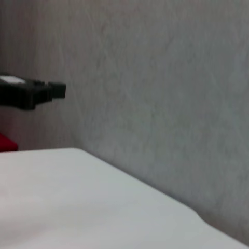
how far past point [89, 146] is point [47, 9], depth-wise -> 15.7 cm
Work out which of point [161, 26] and point [234, 168] is closer to the camera. -> point [234, 168]
Between the grey wall at [185, 93] and point [161, 26], what's the distance? -> 16.7 cm
How far is point [149, 78] to point [200, 150]? -> 21.0 cm
